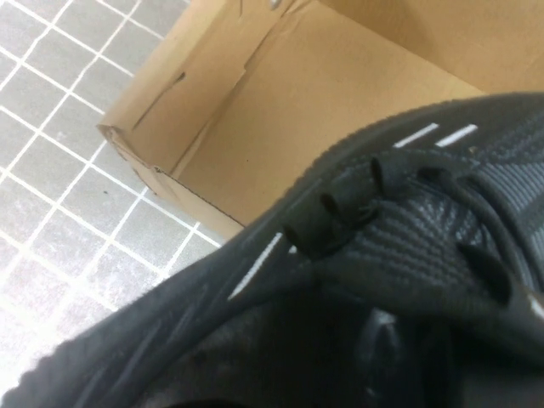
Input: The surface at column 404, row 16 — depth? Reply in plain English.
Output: The range from the camera to the surface at column 404, row 16 is 37.7 cm.
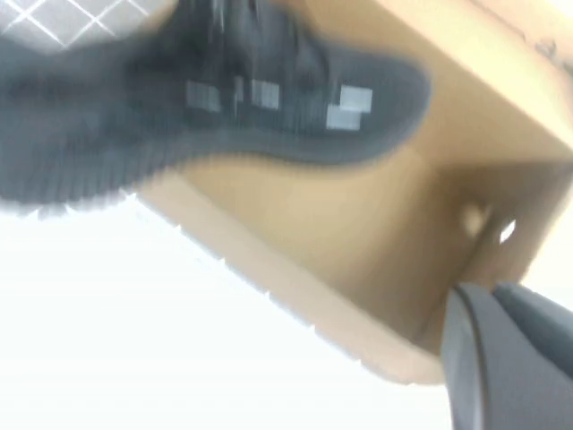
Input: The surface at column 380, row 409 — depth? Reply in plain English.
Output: The range from the camera to the surface at column 380, row 409 is 44.8 cm.
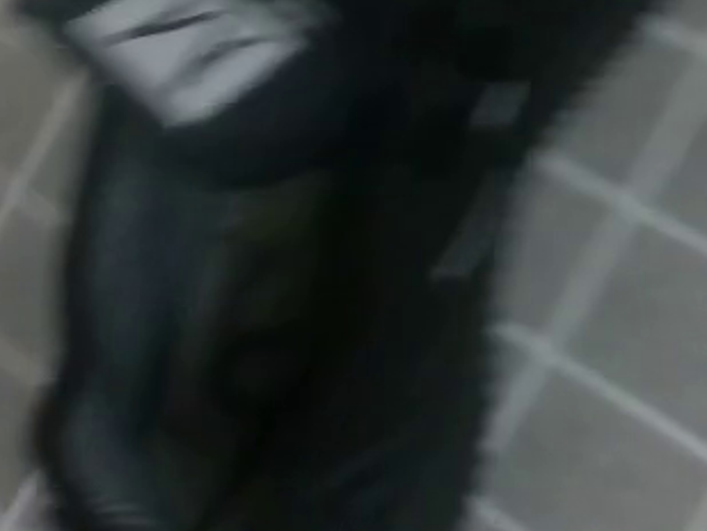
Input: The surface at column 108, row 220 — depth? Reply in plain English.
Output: The range from the camera to the surface at column 108, row 220 is 27.7 cm.
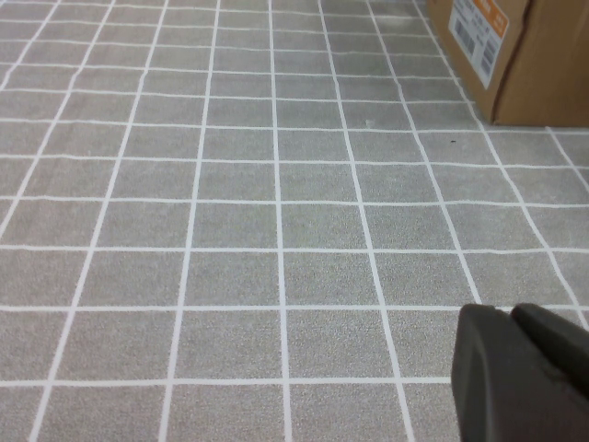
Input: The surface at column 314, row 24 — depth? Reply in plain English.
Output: The range from the camera to the surface at column 314, row 24 is 51.2 cm.
